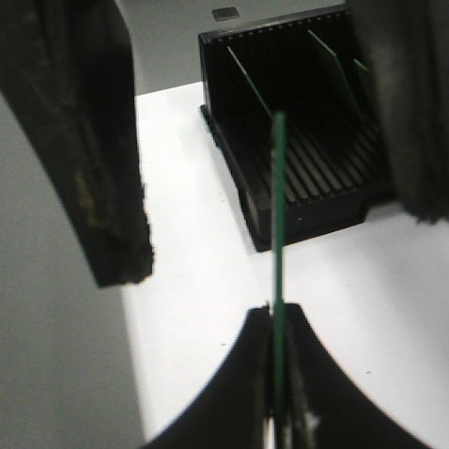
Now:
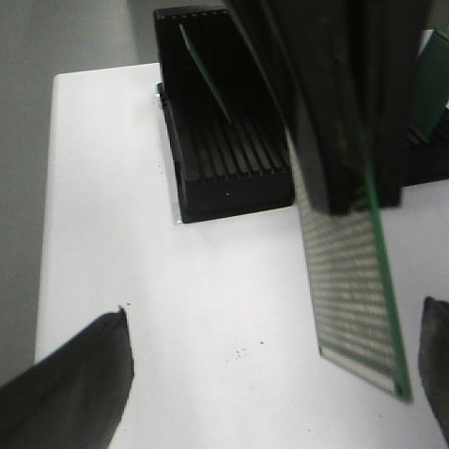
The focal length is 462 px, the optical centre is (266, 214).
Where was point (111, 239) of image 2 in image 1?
[188, 276]
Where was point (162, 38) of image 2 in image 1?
[208, 62]
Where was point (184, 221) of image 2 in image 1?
[258, 249]
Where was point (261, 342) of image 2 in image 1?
[368, 371]
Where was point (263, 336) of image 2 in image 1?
[368, 365]
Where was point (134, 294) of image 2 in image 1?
[224, 333]
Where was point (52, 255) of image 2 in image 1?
[133, 298]
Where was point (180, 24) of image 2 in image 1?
[228, 47]
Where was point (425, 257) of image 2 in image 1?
out of view
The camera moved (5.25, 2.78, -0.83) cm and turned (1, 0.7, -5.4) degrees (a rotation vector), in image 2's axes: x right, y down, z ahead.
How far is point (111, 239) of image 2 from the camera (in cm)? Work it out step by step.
In image 1: (188, 276)
Lens distortion: small
With the camera's turn undone = (188, 276) rotated by (-1, -0.7, 5.4) degrees = (176, 276)
Shift in x = 176 − 111 = 65 px
Pixels from centre = 176 − 266 = -90 px
Depth = (focal length × move right − pixels from centre × move ahead) / shift = (462 × 5.25 − (-90) × (-0.83)) / 65 = (2425.5 − 74.7) / 65 = 2350.8 / 65 = 36.2 cm
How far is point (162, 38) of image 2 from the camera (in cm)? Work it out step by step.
In image 1: (208, 62)
Lens distortion: small
With the camera's turn undone = (208, 62) rotated by (-1, -0.7, 5.4) degrees = (217, 66)
Shift in x = 217 − 162 = 55 px
Pixels from centre = 217 − 266 = -49 px
Depth = (focal length × move right − pixels from centre × move ahead) / shift = (462 × 5.25 − (-49) × (-0.83)) / 55 = (2425.5 − 40.67) / 55 = 2384.83 / 55 = 43.4 cm
